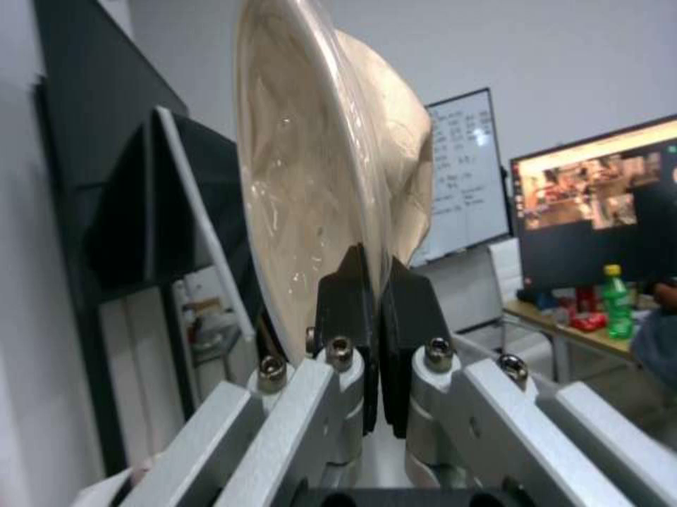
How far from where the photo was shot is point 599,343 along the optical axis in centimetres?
95.0

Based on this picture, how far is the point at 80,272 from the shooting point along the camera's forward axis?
0.793 m

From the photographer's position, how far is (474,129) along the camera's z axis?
99.79 inches

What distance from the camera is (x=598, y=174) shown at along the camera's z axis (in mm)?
1102

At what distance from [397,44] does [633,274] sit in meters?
1.928

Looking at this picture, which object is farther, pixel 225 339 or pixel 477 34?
pixel 477 34

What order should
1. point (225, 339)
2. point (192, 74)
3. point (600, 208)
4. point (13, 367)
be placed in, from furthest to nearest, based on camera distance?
point (192, 74), point (225, 339), point (600, 208), point (13, 367)

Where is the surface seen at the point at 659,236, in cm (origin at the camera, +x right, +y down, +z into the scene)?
(99.0, -4.3, 104.1)

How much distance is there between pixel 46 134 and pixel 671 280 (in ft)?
5.561

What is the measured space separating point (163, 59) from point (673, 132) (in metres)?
2.764

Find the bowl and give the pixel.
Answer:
(303,177)

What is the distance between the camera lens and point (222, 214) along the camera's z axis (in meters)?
1.241

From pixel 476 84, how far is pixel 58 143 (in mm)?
2557

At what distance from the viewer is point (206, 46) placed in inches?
94.84

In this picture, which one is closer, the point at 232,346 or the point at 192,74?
the point at 232,346

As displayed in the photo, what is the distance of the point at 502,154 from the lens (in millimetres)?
2594

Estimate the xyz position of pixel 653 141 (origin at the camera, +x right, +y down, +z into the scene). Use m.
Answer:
(0.974, -0.265, 1.045)

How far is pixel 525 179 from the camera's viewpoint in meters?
1.193
